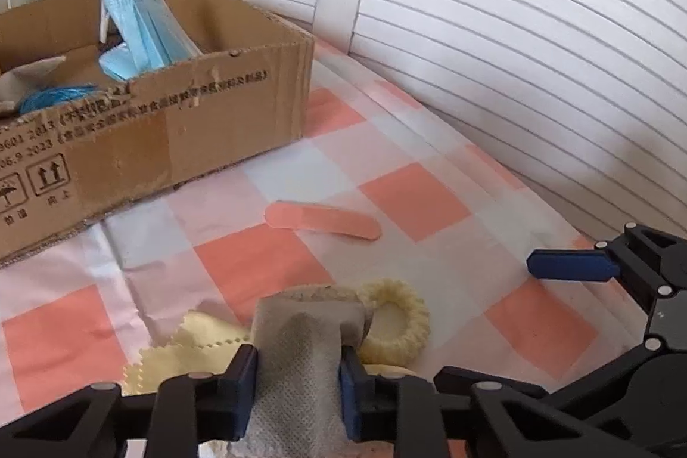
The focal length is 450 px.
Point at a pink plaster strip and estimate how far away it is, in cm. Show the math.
Position in the image: (320, 219)
Opposite edges: (265, 212), (380, 227)
Span in pixels = sqrt((380 - 265)^2 + (227 - 212)^2) = 116 px
Real span ≈ 6.9 cm
Distance = focal length * real span / span in pixels = 450 * 6.9 / 116 = 26.8 cm
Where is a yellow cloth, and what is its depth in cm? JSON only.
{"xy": [189, 350], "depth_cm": 18.8}
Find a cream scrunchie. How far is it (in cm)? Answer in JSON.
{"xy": [397, 321], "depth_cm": 21.5}
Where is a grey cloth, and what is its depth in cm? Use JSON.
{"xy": [297, 356], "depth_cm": 13.6}
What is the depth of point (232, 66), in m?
0.221
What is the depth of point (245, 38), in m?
0.304
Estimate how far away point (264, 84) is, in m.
0.243
